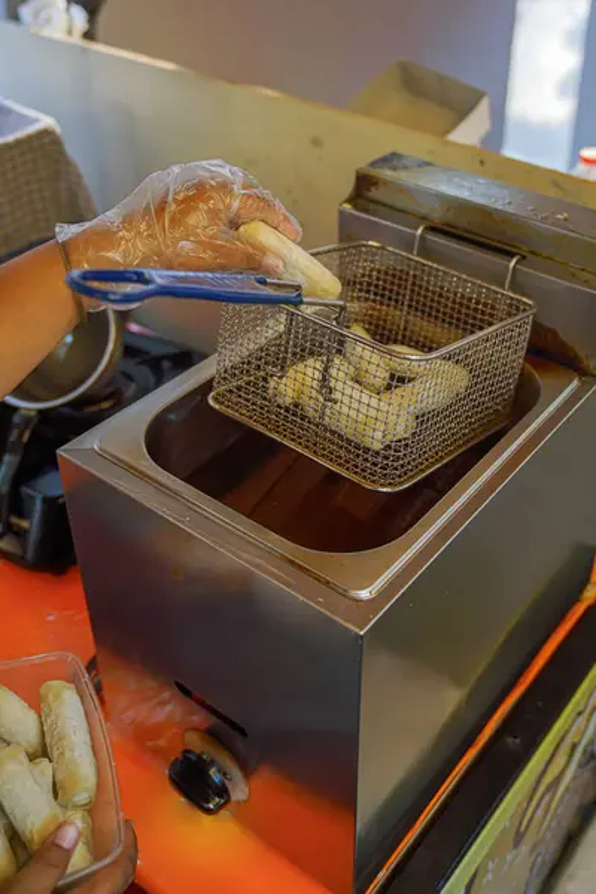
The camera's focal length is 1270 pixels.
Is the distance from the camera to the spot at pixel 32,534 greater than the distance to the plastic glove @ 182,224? Yes
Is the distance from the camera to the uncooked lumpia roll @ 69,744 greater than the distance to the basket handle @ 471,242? No
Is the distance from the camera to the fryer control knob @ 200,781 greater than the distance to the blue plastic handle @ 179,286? Yes
